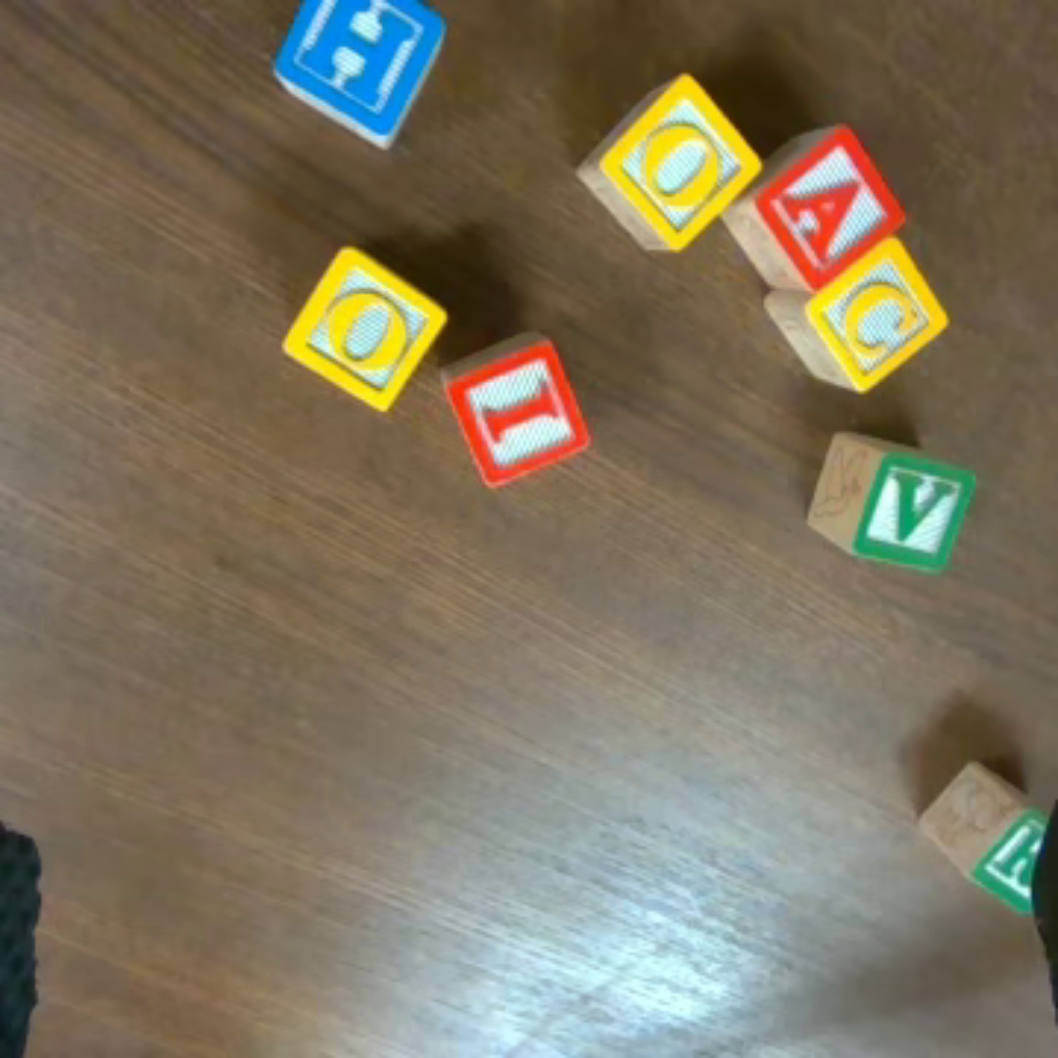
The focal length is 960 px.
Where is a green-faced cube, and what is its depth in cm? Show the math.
Pixel: (894, 498)
Edges: (822, 481), (958, 526)
Size in the image = √((958 - 822)² + (526 - 481)²) = 143 px
True size ≈ 3.9 cm
Distance = focal length · true size / size in the image = 960 · 3.9 / 143 = 26.2 cm
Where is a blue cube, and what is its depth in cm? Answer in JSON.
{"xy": [360, 54], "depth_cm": 21.8}
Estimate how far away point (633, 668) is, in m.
0.304
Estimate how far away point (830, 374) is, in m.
0.265
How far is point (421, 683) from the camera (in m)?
0.297
